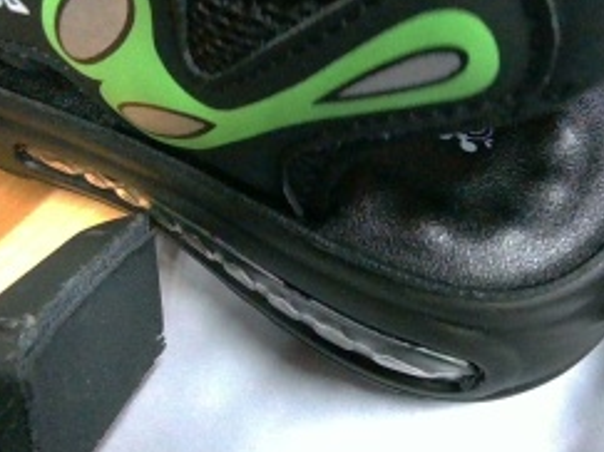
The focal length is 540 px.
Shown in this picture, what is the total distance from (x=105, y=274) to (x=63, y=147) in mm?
34

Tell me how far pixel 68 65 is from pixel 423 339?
0.067 meters

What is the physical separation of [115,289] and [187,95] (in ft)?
0.096

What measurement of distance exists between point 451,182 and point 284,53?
3.6cm

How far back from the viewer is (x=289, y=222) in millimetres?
83

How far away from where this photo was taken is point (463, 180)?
0.083 m

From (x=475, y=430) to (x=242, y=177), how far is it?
6.1 centimetres

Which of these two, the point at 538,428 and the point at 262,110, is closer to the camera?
the point at 262,110

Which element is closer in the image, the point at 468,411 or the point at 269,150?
the point at 269,150

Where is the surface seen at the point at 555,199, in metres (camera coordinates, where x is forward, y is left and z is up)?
(0.080, -0.039, 0.004)

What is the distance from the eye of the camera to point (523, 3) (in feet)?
0.160

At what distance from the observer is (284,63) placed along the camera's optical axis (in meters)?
0.063

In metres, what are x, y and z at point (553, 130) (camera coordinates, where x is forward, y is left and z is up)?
(0.085, -0.041, 0.016)

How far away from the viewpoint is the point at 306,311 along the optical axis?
0.092 metres

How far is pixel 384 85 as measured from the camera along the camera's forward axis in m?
0.060

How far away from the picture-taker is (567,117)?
8.5 centimetres

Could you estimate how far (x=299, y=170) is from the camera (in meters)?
0.078

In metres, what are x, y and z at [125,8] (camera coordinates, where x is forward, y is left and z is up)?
(0.070, 0.022, 0.028)

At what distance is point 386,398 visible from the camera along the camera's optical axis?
0.100 meters
